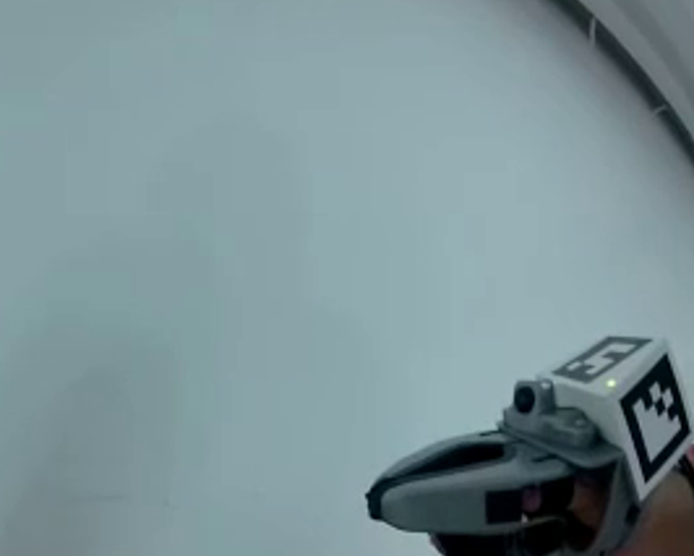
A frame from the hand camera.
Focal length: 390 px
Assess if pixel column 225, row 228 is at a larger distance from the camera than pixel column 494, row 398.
no
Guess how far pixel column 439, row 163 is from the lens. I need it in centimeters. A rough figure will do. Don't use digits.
one hundred one centimetres
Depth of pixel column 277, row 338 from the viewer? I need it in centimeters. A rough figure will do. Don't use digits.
sixty-eight centimetres
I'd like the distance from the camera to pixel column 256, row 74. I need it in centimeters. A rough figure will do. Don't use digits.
eighty centimetres
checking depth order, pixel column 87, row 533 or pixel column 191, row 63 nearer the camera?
pixel column 87, row 533
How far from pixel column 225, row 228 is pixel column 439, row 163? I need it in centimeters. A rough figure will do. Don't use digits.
fifty-six centimetres
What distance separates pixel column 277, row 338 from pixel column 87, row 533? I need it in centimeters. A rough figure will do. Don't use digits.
forty-seven centimetres
